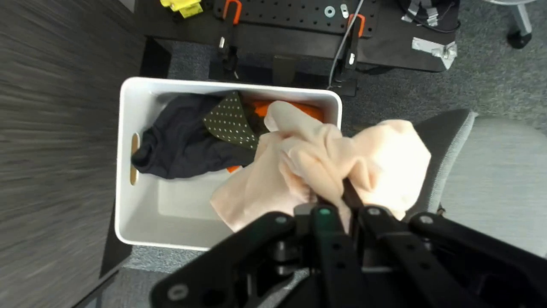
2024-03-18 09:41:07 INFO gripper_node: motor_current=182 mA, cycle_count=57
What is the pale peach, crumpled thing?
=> It is a piece of cloth held by the black gripper.
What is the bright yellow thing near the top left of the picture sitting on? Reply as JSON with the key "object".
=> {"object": "dark table"}
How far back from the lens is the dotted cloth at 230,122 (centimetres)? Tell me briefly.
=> It's about 54.5 centimeters away.
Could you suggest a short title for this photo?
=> Robot Gripper Sorting Laundry
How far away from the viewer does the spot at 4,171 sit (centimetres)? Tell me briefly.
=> 63.1 centimeters or so.
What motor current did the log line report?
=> 182 mA
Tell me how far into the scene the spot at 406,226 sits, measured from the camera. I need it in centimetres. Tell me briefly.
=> Looks like 12.2 centimeters.
